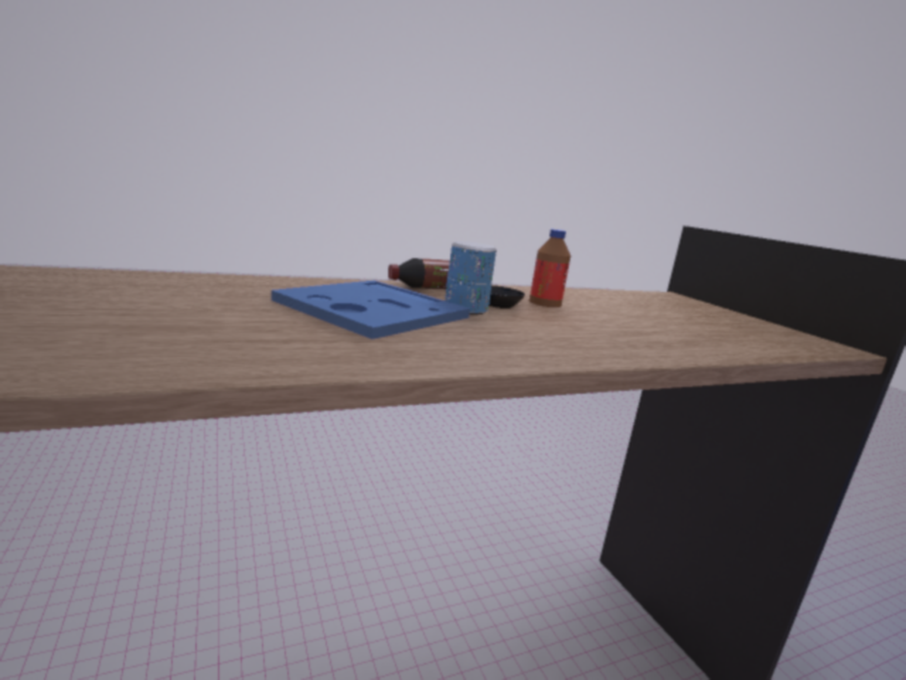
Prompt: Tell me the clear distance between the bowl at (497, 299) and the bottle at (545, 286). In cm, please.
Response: about 4 cm

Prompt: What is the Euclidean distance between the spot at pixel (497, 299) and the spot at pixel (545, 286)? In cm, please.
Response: about 12 cm

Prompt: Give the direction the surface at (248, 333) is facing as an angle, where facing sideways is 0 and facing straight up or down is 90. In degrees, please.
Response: about 90 deg

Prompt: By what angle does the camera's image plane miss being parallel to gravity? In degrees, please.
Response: about 17 deg

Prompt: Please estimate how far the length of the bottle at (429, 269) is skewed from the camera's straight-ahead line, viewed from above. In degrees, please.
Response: about 65 deg

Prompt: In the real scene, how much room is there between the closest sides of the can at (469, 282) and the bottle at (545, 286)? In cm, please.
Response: about 14 cm

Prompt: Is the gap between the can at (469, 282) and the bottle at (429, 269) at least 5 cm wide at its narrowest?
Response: yes

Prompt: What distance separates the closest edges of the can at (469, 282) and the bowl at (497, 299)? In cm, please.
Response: about 1 cm

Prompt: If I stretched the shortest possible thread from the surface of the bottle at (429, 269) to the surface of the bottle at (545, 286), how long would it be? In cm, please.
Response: about 13 cm

